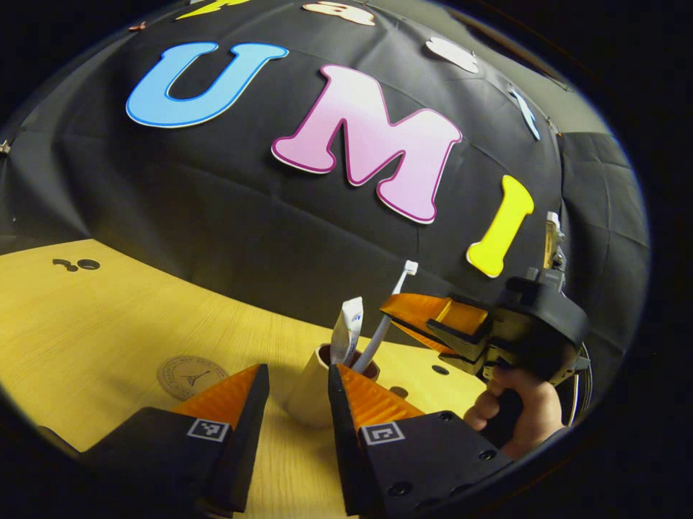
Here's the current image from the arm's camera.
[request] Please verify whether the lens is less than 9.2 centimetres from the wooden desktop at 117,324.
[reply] no
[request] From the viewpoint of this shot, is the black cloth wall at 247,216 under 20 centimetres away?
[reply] no
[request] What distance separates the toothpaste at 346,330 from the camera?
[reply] I'd say 22.9 centimetres.
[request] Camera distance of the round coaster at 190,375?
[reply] Looks like 18.6 centimetres.
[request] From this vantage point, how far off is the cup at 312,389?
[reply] 20.4 centimetres or so.
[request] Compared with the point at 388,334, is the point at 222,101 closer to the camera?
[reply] yes
